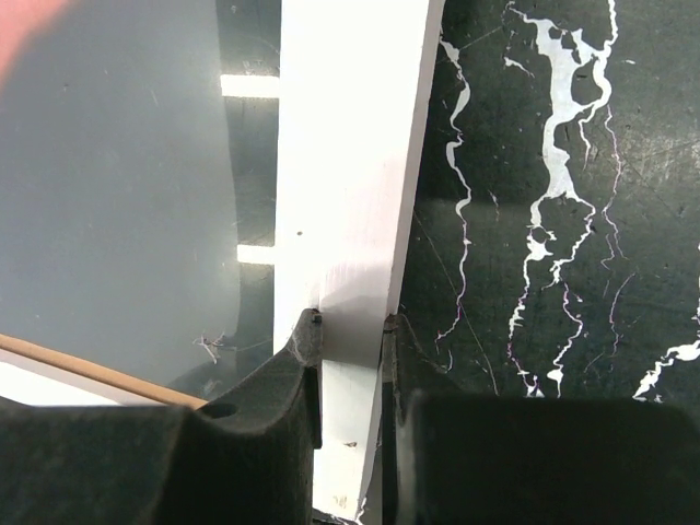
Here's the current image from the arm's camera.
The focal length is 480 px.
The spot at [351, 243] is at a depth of 125 mm.
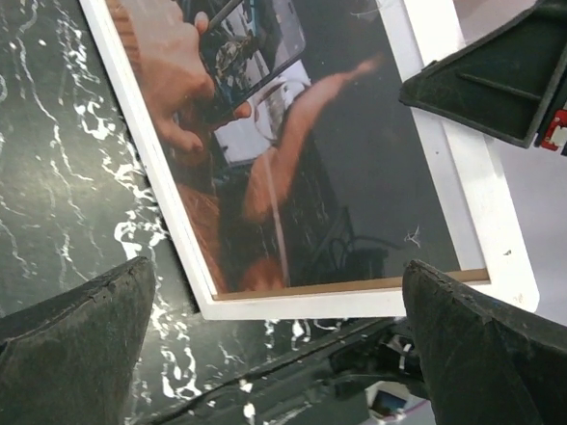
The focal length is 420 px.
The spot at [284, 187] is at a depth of 353 mm.
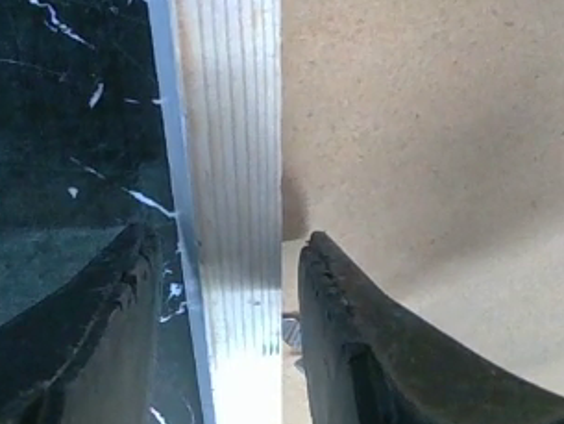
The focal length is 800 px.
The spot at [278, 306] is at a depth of 158 mm.
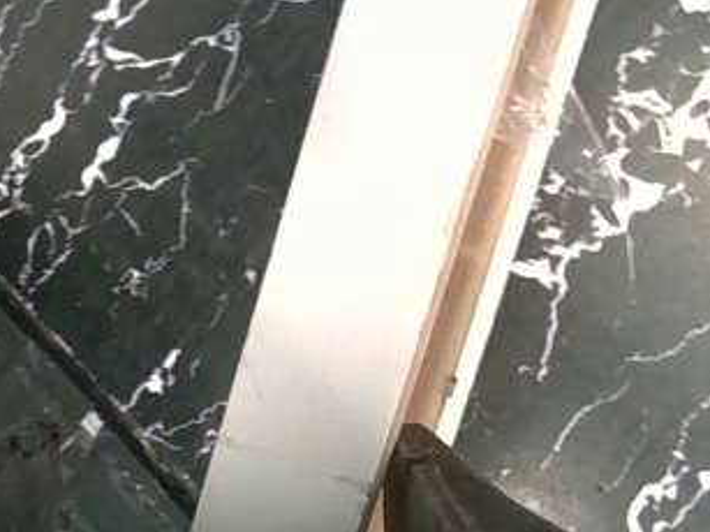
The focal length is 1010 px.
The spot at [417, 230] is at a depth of 122 mm.
